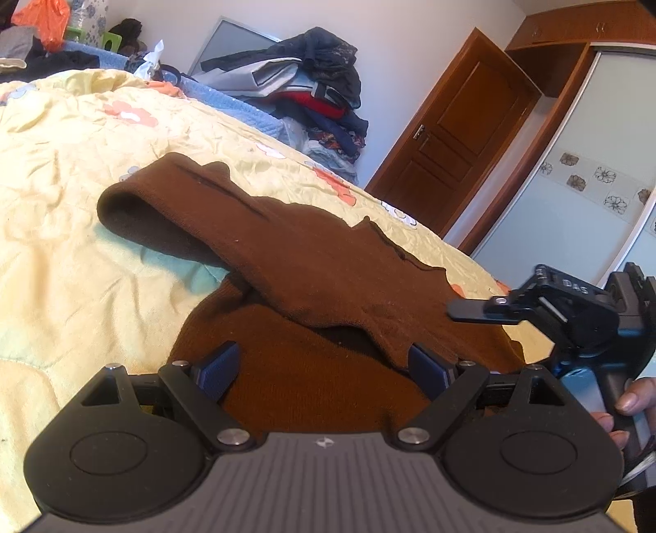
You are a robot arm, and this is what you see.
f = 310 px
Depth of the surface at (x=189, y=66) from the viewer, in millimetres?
Somewhere near 1902 millimetres.
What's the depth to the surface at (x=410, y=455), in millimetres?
Its depth is about 53 millimetres.
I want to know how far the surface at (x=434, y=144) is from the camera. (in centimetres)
Around 233.8 centimetres.
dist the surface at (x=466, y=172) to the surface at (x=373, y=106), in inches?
Roughly 40.6 inches in a straight line.
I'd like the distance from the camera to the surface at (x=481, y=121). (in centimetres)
Depth: 221.6 centimetres.
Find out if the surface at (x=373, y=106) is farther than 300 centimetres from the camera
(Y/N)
N.
